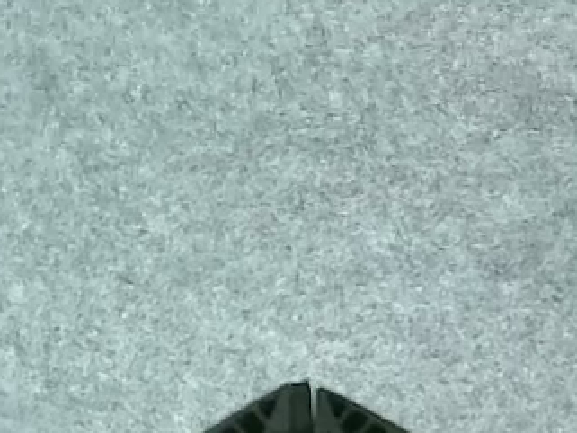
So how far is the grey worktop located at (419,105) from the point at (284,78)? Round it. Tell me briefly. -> Just about 5 centimeters.
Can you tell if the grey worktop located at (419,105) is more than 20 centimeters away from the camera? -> Yes.
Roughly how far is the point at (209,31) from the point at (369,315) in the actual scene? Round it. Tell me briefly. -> Roughly 12 centimeters in a straight line.
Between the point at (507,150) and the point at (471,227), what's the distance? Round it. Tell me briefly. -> About 3 centimeters apart.
